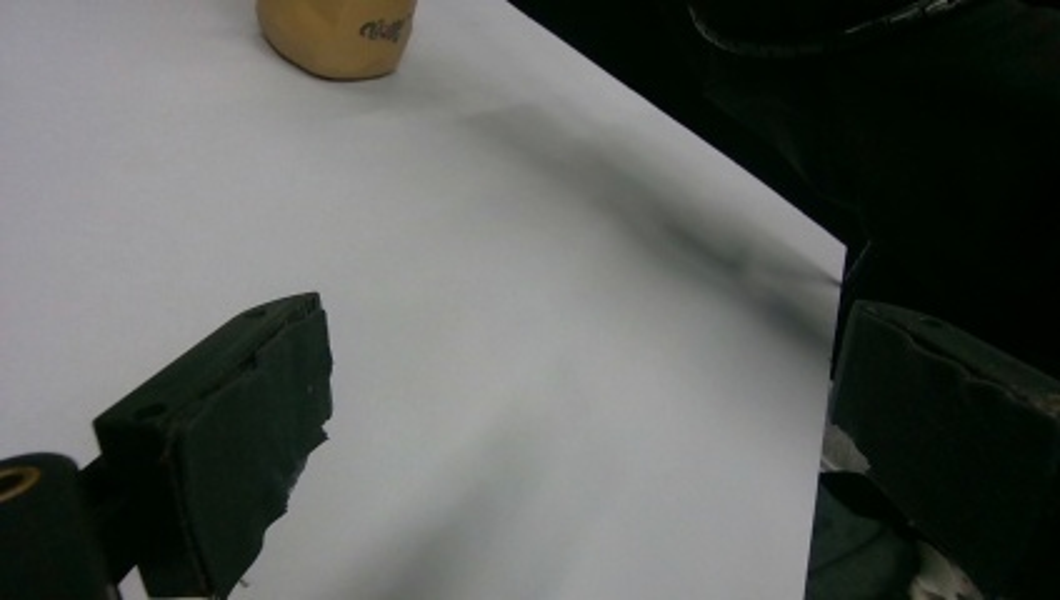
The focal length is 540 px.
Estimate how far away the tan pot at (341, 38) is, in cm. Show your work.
Actual size ≈ 7.4 cm
Opposite edges: (268, 40), (406, 40)
Size in the image = 406 - 268 = 138 px
Depth = focal length × actual size / size in the image = 540 × 7.4 / 138 = 29.0 cm
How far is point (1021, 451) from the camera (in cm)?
6.1
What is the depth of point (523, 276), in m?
0.258
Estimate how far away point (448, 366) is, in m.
0.202
